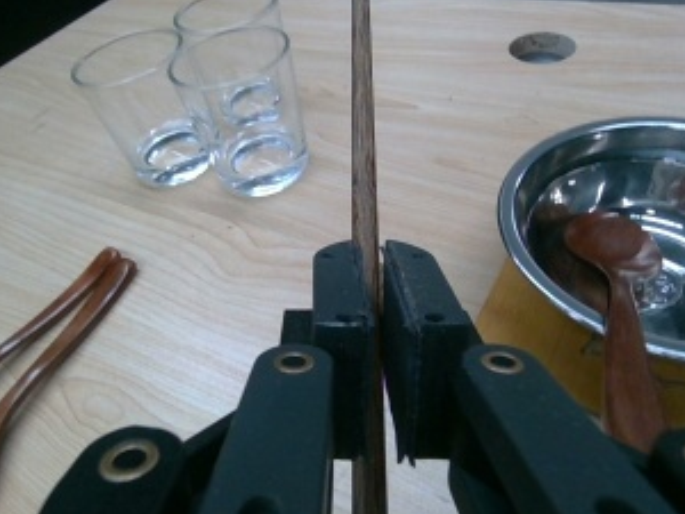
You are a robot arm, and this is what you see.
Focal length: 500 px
**For this image, is the camera closer to the spot at pixel (x=629, y=359) or not, when compared with the steel bowl @ (x=576, y=172)? Format: JSON**
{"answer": true}

**Say whether the reddish wooden spoon @ (x=619, y=286) is located less than 8.1 cm from the camera that shot this. Format: JSON**
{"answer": false}

**Give the depth of the spot at pixel (x=677, y=174) relative to the camera. (Unit: centimeters) Format: JSON**
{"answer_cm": 24.1}

**Let me know the depth of the spot at pixel (x=279, y=225). (Unit: centimeters) Format: JSON**
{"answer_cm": 30.6}

